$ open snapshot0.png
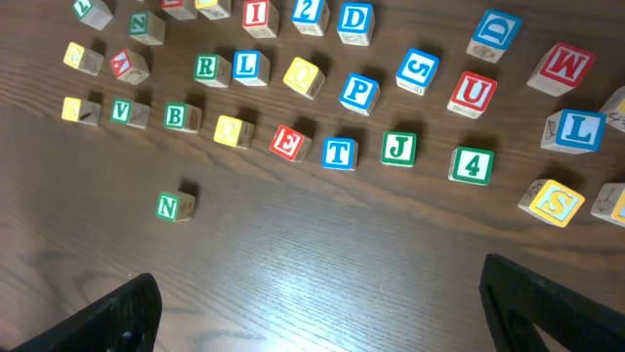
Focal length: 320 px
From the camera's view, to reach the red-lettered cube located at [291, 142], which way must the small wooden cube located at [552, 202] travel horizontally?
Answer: Left.
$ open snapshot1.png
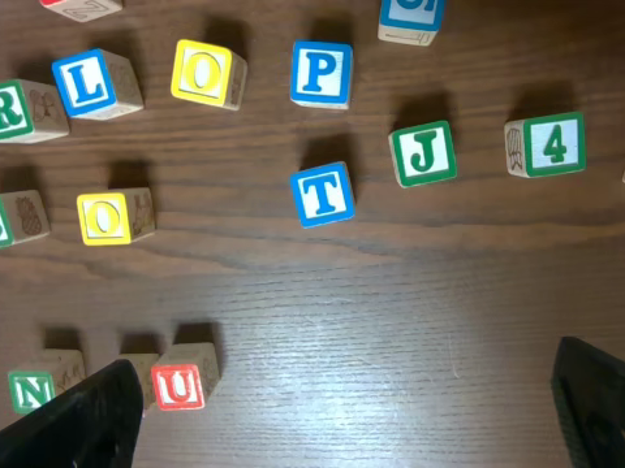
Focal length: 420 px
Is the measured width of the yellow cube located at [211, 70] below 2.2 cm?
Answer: No.
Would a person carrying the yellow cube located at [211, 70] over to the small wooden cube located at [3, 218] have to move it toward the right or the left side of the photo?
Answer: Left.
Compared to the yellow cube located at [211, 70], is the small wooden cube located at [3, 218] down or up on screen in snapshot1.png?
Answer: Down.
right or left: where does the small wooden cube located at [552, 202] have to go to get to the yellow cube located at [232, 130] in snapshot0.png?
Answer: Left.
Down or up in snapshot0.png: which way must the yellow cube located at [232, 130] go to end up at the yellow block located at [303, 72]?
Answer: Up.
